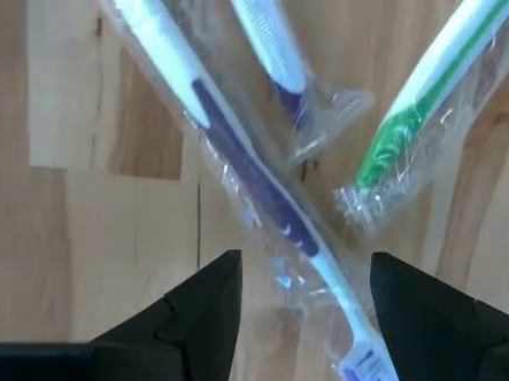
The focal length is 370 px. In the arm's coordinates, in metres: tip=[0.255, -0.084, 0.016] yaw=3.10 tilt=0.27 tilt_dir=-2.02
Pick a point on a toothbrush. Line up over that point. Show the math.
Toothbrush: at (368, 373)
Going straight down, the gripper lands at: (303, 269)
Offset right in the image ≈ 0.024 m
Offset up in the image ≈ -0.038 m
Image right, in the arm's axes = (cos(yaw), sin(yaw)) = (cos(3.10), sin(3.10)) = (-0.999, 0.042)
Image up, in the arm's axes = (-sin(yaw), cos(yaw)) = (-0.042, -0.999)
Move = offset right × image right + offset up × image up = 0.024 × (-0.999, 0.042) + (-0.038) × (-0.042, -0.999) = (-0.022, 0.039) m
Target = tip + move = (0.255, -0.084) + (-0.022, 0.039) = (0.233, -0.045) m
Length of the move = √((-0.022)² + 0.039²) = 0.045 m
Lined up to begin with (within 0.02 m)? 0.045 ≥ 0.02, so no
